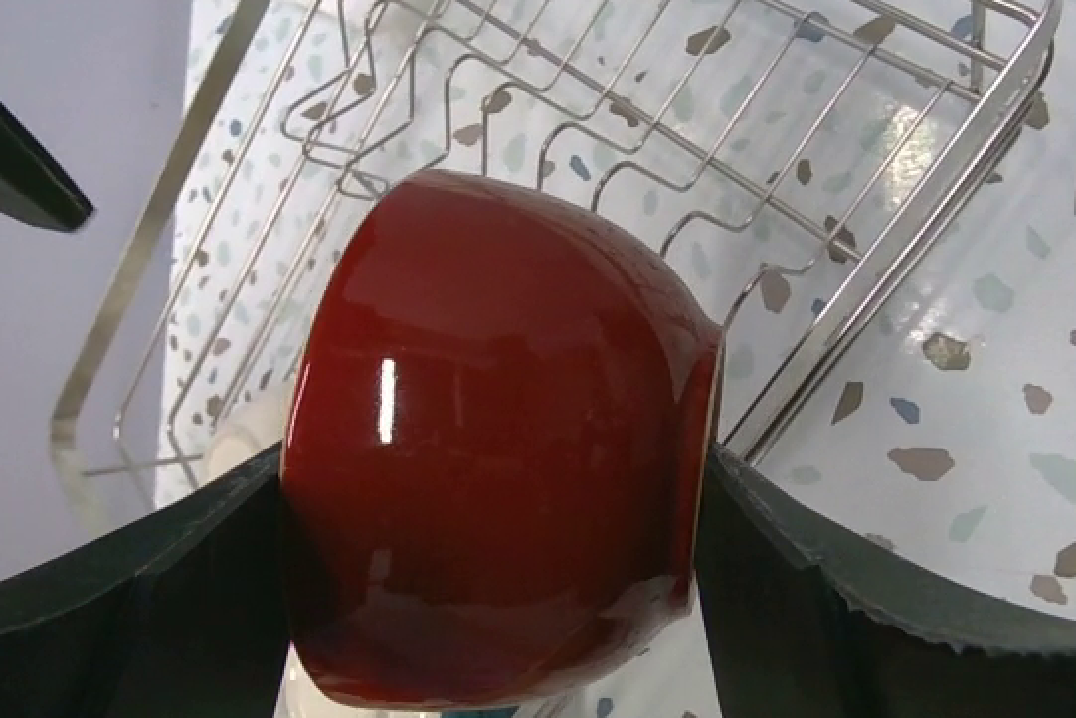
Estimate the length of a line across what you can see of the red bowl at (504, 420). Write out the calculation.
Physical size ≈ 9.0 cm
Edges: (463, 706), (529, 192)
Size in the image = sqrt((529 - 463)^2 + (706 - 192)^2) = 518 px
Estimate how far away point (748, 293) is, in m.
0.31
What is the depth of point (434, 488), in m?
0.12
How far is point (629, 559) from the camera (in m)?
0.13
